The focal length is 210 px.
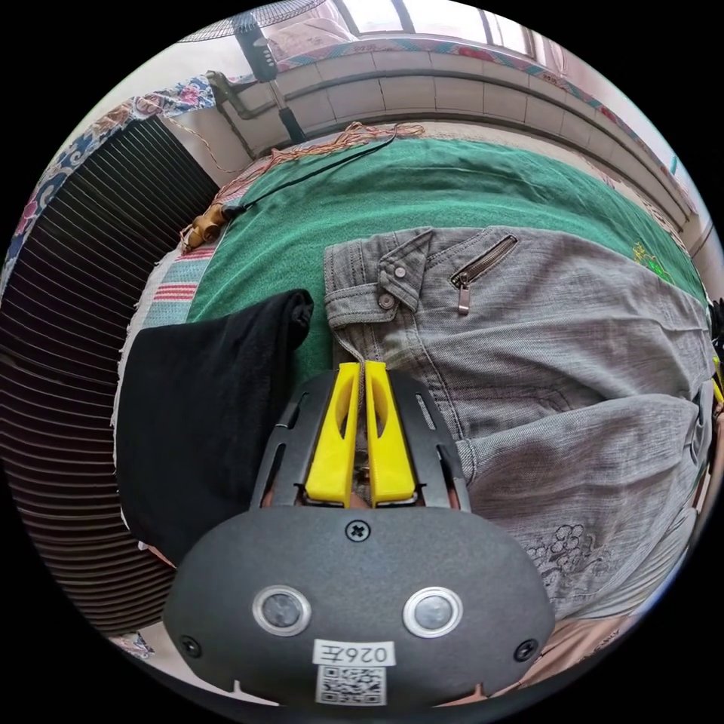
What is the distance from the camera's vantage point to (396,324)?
21.6 centimetres

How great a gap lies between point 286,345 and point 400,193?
1.082 feet

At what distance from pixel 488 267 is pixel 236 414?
30.9cm

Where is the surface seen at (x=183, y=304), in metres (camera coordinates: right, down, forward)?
(-0.360, -0.128, 0.315)

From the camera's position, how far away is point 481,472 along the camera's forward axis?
125mm

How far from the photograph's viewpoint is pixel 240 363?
0.643ft

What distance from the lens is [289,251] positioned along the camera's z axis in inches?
11.67

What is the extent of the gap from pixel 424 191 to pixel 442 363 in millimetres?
326

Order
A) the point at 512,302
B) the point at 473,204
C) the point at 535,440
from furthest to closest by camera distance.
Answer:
1. the point at 473,204
2. the point at 512,302
3. the point at 535,440

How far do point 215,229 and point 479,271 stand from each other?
1.765 ft

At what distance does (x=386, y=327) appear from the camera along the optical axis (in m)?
0.217

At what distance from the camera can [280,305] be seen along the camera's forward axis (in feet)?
0.632

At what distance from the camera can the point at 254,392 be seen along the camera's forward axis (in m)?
0.181

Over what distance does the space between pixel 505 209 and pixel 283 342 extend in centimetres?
40.2

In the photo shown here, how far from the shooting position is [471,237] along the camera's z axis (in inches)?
8.18

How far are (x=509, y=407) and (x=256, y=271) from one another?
0.385 m

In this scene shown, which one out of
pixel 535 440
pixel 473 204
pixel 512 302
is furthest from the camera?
pixel 473 204

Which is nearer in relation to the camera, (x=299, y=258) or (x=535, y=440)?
(x=535, y=440)

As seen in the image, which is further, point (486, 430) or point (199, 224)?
point (199, 224)

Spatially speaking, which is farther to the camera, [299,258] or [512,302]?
[299,258]

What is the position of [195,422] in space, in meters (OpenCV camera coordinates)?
(-0.216, 0.068, 0.213)

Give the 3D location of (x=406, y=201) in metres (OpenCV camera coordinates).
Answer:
(0.069, -0.279, 0.285)

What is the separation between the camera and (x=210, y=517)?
6.71 inches
